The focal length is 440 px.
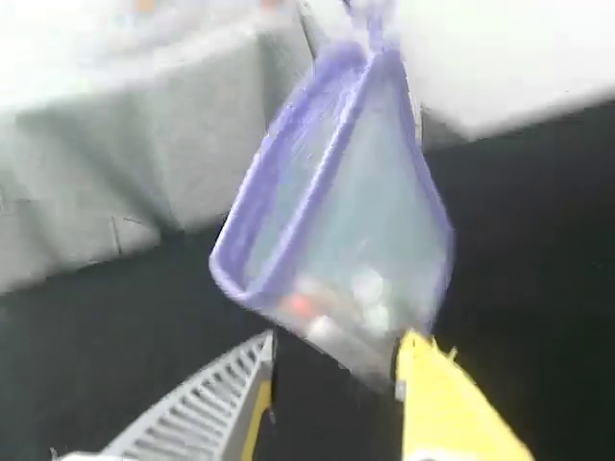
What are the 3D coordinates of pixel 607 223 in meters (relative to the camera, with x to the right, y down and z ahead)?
(0.273, -0.002, 0.385)

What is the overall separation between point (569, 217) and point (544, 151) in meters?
0.113

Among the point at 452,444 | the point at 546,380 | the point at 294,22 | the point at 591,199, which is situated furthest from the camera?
the point at 294,22

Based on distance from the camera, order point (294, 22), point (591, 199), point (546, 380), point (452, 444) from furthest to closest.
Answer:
1. point (294, 22)
2. point (591, 199)
3. point (546, 380)
4. point (452, 444)

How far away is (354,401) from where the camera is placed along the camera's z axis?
12.47 inches

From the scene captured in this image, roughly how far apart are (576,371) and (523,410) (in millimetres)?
48

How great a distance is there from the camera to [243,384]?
0.110m

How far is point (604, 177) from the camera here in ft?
1.406

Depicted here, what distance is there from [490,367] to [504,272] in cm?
9.3

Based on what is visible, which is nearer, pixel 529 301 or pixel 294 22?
pixel 529 301

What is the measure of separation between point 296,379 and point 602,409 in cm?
20.4

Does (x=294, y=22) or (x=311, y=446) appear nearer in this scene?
(x=311, y=446)

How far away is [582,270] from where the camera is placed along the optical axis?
0.354 m

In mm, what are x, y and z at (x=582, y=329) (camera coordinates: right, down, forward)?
(206, 75, 316)

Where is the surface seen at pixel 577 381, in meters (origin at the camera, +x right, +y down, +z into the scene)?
(0.185, 0.103, 0.289)

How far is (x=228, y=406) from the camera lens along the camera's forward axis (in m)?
0.102

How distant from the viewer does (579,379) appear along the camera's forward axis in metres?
0.289

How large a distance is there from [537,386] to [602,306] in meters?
0.088

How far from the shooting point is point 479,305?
0.352 meters

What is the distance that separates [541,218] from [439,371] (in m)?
0.350

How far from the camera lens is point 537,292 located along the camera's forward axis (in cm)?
34.8

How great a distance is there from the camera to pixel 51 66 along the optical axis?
0.557m

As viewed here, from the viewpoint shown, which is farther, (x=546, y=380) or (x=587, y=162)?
(x=587, y=162)
